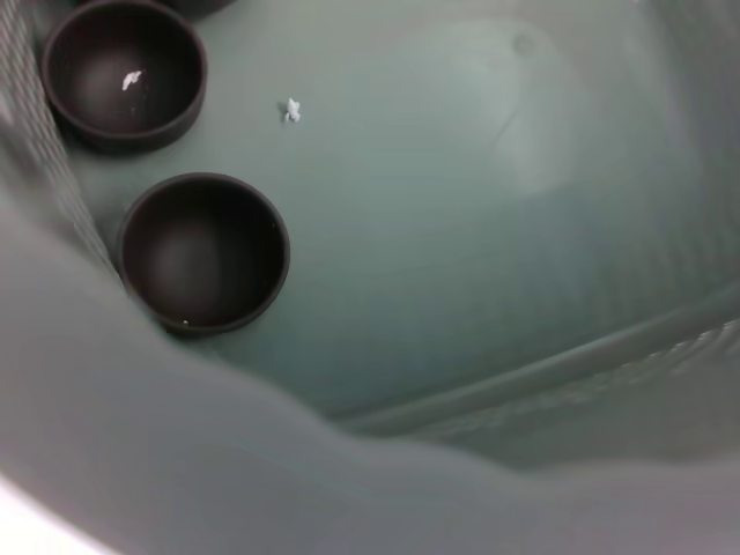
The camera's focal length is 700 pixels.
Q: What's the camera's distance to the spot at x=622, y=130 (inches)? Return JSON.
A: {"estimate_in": 11}
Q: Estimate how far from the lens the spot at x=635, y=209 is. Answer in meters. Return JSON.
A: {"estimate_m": 0.27}
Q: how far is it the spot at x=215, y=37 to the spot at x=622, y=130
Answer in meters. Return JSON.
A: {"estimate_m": 0.16}
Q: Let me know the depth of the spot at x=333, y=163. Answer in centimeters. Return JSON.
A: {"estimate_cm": 25}
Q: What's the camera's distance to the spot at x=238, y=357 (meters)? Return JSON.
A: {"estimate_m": 0.22}
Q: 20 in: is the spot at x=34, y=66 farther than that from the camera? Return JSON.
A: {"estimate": false}
